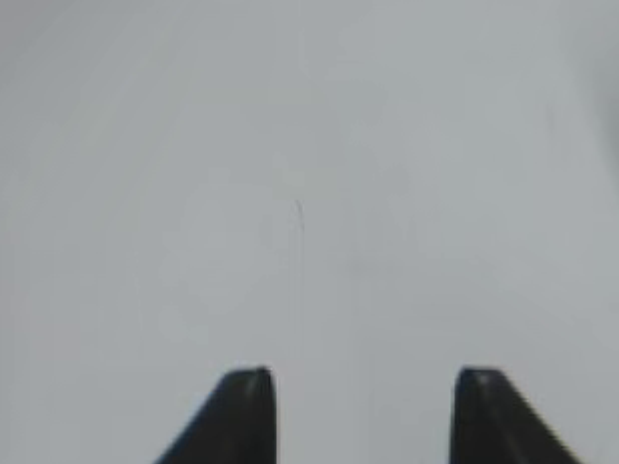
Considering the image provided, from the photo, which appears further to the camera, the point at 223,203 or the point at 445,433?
the point at 223,203

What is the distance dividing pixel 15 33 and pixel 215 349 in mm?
280

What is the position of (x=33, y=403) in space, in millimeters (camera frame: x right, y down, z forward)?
(-116, 72, 427)

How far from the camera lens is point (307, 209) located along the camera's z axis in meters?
0.485

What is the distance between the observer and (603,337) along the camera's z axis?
0.421m

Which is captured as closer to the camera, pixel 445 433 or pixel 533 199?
pixel 445 433

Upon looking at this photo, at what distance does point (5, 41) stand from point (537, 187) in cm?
33.3

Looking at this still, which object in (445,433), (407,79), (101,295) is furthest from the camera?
(407,79)

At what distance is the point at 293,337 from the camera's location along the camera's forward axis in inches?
17.15

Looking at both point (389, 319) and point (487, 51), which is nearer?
point (389, 319)

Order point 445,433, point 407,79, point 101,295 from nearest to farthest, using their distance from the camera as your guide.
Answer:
point 445,433
point 101,295
point 407,79

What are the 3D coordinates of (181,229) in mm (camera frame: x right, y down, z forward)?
(-63, -2, 484)

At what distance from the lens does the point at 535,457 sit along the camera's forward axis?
0.095m

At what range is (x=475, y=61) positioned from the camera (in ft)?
1.799

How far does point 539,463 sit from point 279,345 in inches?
13.52

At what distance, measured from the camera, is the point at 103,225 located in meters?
0.491

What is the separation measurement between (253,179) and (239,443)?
0.408 m

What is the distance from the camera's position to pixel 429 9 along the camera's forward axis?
58.4cm

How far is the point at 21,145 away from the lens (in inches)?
21.08

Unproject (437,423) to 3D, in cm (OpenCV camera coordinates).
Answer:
(5.2, 7.7, 40.2)

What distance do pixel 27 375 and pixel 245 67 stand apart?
0.717 ft

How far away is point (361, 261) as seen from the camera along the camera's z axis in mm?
461

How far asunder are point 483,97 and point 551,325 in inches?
5.98
